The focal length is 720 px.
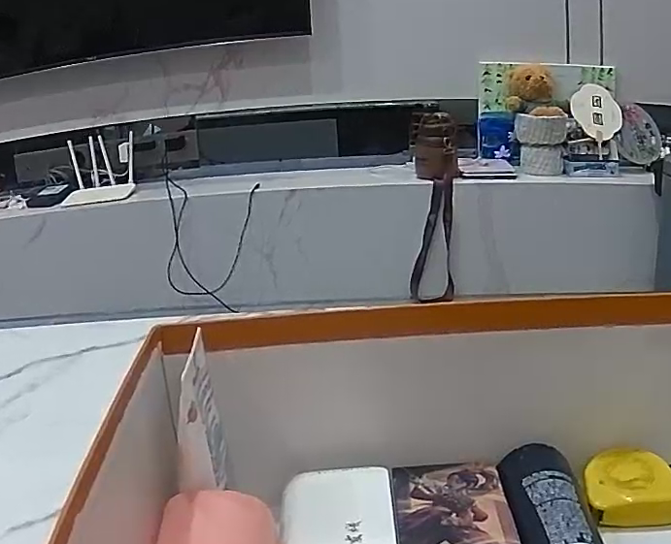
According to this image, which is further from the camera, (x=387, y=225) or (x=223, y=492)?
(x=387, y=225)

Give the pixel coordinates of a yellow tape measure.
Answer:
(638, 500)

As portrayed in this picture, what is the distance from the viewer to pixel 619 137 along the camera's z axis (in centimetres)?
185.7

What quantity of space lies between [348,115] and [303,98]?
0.436ft

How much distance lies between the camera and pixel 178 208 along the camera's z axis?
5.933 feet

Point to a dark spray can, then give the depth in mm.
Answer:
[551, 515], 312 mm

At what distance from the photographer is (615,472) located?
356mm

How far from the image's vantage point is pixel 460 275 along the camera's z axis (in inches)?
72.23

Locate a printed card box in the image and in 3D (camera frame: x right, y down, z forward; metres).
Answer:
(458, 525), at (0.058, 0.117, 0.322)

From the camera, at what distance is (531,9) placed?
6.083ft

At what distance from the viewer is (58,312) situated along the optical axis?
1.899 meters

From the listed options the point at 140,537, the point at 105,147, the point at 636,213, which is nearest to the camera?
the point at 140,537

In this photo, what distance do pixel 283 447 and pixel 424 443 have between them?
0.074 metres

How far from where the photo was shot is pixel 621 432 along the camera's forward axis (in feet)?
1.230

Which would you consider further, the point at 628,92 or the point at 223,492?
the point at 628,92

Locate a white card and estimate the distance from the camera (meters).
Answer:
[203, 416], 0.310 meters

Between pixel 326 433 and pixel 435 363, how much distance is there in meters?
0.067

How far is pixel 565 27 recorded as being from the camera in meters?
1.864

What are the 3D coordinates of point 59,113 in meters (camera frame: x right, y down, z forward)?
(-0.796, -0.481, 1.990)

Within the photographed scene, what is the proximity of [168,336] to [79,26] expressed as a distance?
177.2 centimetres

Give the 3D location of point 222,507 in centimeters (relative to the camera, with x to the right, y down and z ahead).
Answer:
(-4.9, 10.0, 29.9)
